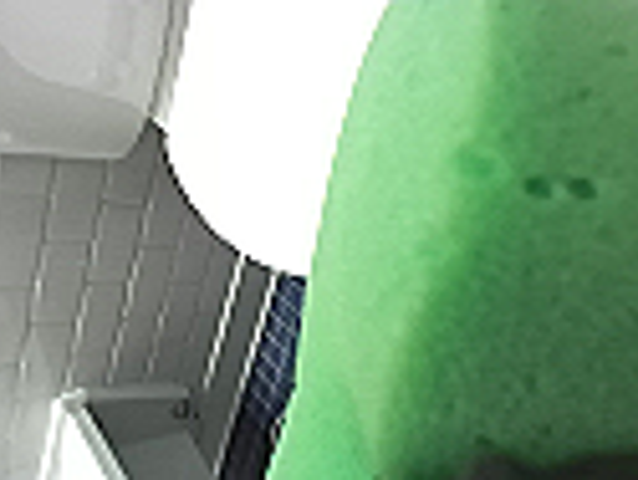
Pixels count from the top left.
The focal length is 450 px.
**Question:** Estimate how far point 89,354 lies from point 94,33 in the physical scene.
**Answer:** Close to 64.4 cm.

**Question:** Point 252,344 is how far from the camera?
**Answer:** Roughly 117.9 cm.

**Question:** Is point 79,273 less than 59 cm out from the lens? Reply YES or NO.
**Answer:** NO

